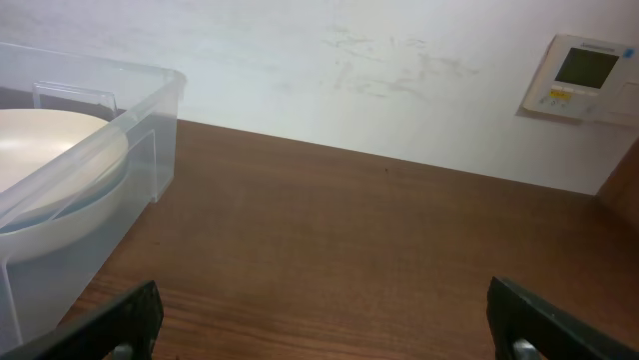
### to reach the cream bowl near (60, 135) do the jaws go right? Answer yes or no.
no

### Tell me how much farther the gripper must advance to line up with the cream bowl near (60, 135). (Unit: m)
0.28 m

